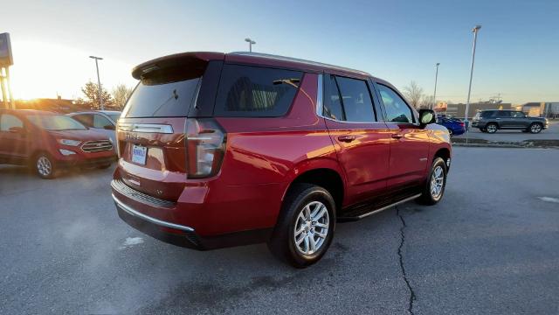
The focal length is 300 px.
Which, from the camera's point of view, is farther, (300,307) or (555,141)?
(555,141)

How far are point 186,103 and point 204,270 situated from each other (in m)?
1.57

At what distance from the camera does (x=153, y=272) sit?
2.80m

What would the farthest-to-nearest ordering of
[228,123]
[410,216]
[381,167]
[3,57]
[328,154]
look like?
[3,57] → [410,216] → [381,167] → [328,154] → [228,123]

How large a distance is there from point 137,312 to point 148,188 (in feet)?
3.09

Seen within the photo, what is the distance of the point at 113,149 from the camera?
7.53m

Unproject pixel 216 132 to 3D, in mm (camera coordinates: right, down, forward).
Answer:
(-457, -179, 2172)

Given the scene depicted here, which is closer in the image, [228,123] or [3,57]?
[228,123]

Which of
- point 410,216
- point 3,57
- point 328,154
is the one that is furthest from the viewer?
point 3,57

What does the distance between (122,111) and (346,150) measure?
2.39 metres

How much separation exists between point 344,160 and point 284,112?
886mm

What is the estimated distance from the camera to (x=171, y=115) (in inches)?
93.9

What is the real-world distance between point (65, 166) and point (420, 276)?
7199 millimetres

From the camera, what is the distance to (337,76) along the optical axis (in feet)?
10.7

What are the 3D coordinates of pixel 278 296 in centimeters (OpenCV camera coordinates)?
(-1, 113, 246)

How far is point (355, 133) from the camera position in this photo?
320 centimetres

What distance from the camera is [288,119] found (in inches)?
102

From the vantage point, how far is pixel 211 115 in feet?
7.25

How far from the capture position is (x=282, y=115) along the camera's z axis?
2570 millimetres

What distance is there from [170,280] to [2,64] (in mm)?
12770

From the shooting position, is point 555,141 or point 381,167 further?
point 555,141

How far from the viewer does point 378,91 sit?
12.5ft

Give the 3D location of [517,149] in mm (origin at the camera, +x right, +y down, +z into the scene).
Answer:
(10284, -359, 13016)
